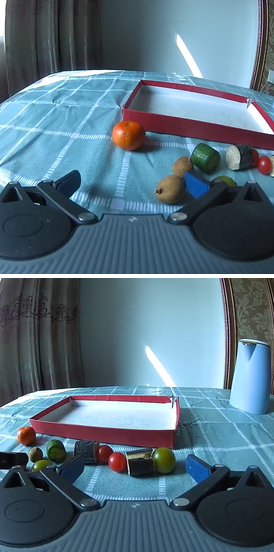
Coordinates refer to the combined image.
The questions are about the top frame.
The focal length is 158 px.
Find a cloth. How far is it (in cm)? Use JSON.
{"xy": [53, 130], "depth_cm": 24.5}
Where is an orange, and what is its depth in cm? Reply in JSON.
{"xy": [128, 135], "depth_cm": 19.9}
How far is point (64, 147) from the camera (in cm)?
21.2
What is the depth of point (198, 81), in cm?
55.5
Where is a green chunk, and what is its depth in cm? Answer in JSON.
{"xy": [205, 158], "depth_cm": 17.2}
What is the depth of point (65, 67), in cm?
90.7
